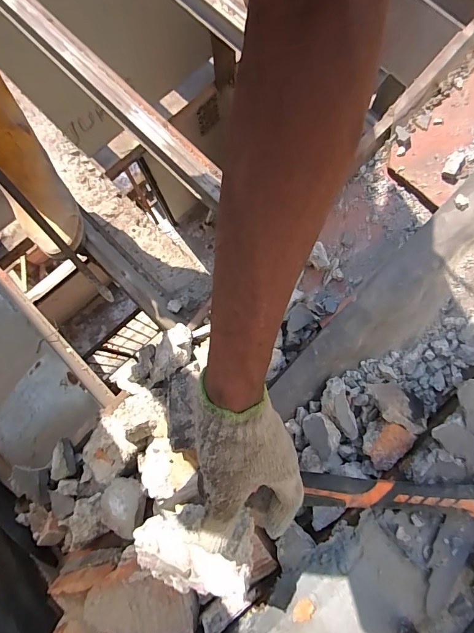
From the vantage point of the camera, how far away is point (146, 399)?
0.591 m

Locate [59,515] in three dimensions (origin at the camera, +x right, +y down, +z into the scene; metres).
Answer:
(-0.314, 0.354, 0.677)

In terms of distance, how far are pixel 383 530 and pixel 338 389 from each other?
16.2cm

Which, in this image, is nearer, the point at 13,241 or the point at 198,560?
the point at 198,560

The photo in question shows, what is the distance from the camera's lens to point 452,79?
488 millimetres

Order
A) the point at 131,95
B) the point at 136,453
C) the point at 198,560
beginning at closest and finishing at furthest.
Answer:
1. the point at 198,560
2. the point at 136,453
3. the point at 131,95

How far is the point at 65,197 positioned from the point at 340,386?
23.02 inches

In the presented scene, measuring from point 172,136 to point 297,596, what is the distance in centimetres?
70.8

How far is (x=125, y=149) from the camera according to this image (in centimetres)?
113.1

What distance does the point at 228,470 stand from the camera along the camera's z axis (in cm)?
26.6

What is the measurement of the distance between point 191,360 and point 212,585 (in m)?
0.304

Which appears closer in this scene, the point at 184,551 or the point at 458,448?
the point at 184,551

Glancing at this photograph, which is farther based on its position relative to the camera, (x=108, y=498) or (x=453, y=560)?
(x=108, y=498)

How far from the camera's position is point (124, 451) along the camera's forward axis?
0.603 meters

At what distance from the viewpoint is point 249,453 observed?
0.875ft

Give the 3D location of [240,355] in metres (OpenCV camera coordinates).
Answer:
(0.003, 0.026, 0.247)

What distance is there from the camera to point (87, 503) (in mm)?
626

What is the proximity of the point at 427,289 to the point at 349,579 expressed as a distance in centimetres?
34.8

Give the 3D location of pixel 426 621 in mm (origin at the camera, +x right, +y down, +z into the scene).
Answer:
(197, 316, 372)

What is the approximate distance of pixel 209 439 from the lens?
265 millimetres

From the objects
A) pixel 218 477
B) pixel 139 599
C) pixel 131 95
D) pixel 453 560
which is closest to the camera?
pixel 218 477

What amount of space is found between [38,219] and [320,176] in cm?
50.3

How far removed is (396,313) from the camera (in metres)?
0.471
